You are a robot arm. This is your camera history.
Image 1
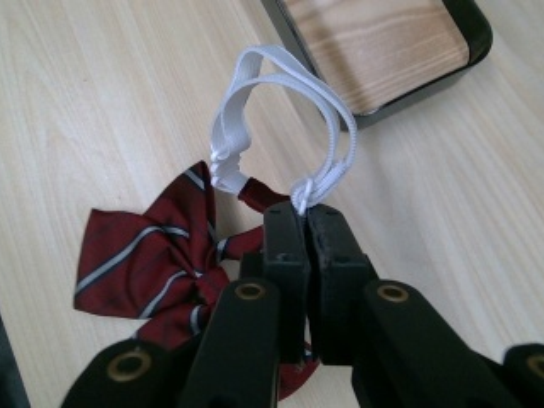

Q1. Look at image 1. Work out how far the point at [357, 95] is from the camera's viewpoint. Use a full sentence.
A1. The range from the camera to the point at [357, 95] is 22.3 centimetres.

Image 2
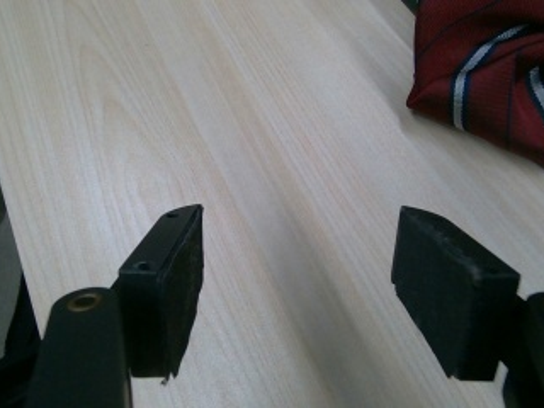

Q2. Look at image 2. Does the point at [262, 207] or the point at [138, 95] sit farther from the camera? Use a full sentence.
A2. Of the pair the point at [262, 207] and the point at [138, 95], the one farther out is the point at [138, 95].

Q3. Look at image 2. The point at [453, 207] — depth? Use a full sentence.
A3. The depth at the point at [453, 207] is 15.8 centimetres.

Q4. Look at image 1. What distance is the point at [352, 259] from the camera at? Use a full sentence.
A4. The estimated depth of the point at [352, 259] from the camera is 7.7 centimetres.

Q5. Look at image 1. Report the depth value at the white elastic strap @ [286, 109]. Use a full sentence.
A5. The camera's distance to the white elastic strap @ [286, 109] comes out to 23.3 centimetres.

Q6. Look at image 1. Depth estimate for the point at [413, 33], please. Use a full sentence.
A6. The camera's distance to the point at [413, 33] comes out to 22.5 centimetres.

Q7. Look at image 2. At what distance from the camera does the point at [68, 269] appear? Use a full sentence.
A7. Judging by eye, the point at [68, 269] is 17.0 centimetres from the camera.

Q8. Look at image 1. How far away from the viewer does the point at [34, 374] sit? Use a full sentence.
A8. Judging by eye, the point at [34, 374] is 21.6 centimetres from the camera.

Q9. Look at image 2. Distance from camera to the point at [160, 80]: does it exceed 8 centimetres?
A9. yep

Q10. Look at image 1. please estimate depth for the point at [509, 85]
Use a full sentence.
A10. The point at [509, 85] has a depth from the camera of 23.2 centimetres.

